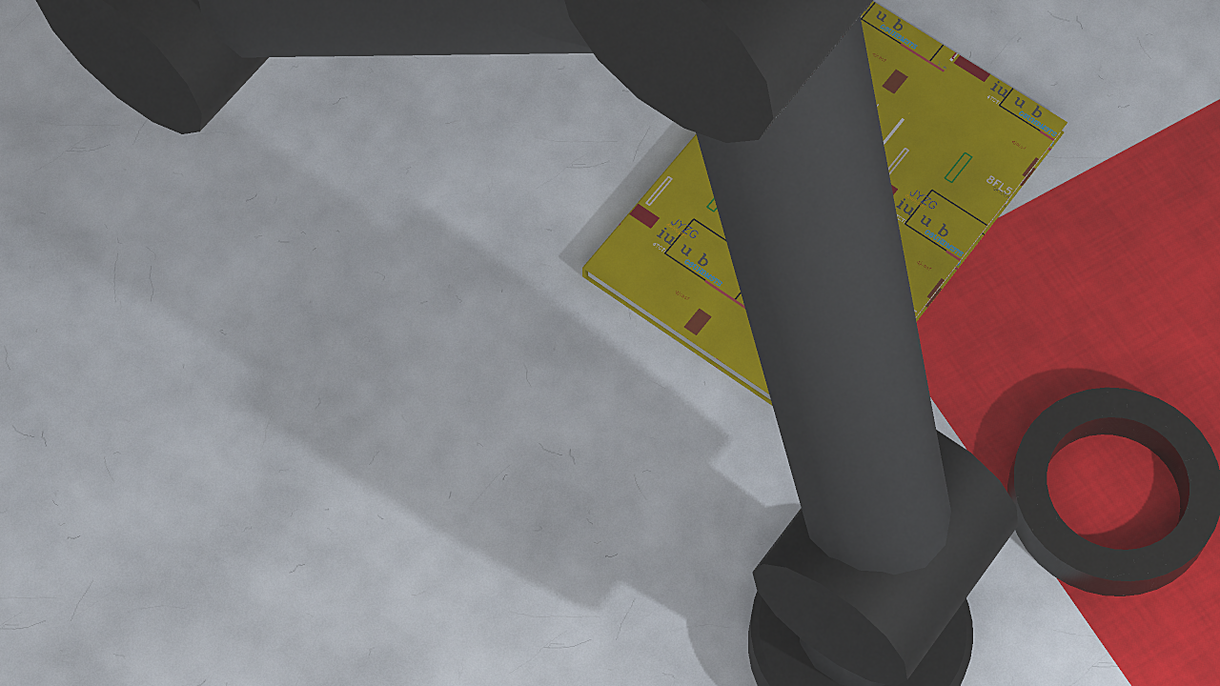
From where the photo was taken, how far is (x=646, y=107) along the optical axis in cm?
147.1

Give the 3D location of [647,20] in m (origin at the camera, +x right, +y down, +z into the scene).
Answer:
(0.012, -0.106, 0.832)

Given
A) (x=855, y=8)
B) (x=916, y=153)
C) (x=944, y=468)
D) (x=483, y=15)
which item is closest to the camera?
(x=855, y=8)

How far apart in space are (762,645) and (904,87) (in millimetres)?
358

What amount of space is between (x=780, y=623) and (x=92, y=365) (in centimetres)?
40.9

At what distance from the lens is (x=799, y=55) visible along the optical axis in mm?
823

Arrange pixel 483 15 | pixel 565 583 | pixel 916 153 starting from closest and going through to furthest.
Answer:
1. pixel 483 15
2. pixel 565 583
3. pixel 916 153

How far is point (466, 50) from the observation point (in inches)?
36.48

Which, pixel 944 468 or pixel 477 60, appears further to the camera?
pixel 477 60

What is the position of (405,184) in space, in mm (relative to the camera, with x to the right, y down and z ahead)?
(-117, -91, 1449)

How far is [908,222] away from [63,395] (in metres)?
0.481

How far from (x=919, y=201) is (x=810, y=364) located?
445 mm

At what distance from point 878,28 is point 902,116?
0.061 meters

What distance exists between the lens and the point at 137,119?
146.6cm

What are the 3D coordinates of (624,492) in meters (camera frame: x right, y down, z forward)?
(0.008, 0.081, 1.370)

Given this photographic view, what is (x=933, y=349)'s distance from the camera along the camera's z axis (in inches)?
55.37

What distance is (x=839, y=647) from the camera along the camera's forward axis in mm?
1197

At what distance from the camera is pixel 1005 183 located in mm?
1437

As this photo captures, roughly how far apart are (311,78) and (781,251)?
59.8 centimetres

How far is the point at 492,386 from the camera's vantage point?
1.396m

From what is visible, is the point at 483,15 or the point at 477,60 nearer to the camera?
the point at 483,15

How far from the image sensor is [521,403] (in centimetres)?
139.1
